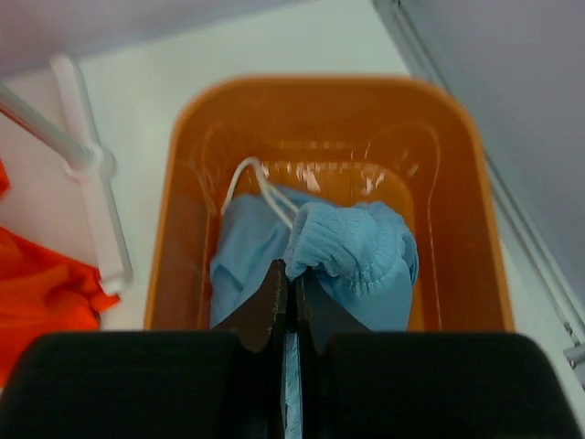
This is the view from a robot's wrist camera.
Under 4 in from my fingertips to the orange basket at (x=320, y=87)? Return a boolean.
False
Where in the image do you see the light blue shorts, and how far from the camera (in inches)?
(x=352, y=240), 5 in
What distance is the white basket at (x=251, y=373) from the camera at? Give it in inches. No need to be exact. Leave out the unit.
Not in frame
